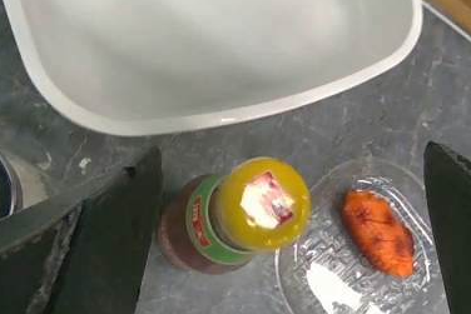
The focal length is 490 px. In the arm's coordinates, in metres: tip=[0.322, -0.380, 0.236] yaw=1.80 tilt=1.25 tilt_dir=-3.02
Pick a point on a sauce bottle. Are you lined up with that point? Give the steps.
Sauce bottle: at (223, 219)
Going straight down, the gripper lands at: (268, 179)
Gap right in the image: about -0.013 m
Gap up in the image: about -0.013 m
Image right, in the arm's axes = (cos(yaw), sin(yaw)) = (cos(1.80), sin(1.80)) = (-0.227, 0.974)
Image up, in the arm's axes = (-sin(yaw), cos(yaw)) = (-0.974, -0.227)
Move = gap right * image right + gap up * image up = -0.013 * (-0.227, 0.974) + (-0.013) * (-0.974, -0.227) = (0.016, -0.010) m
Goal = tip + move = (0.322, -0.380) + (0.016, -0.010) = (0.338, -0.390) m
Length of the move = sqrt(0.016^2 + (-0.010)^2) = 0.019 m
Lined up (within 0.02 m)? 0.019 < 0.02, so yes
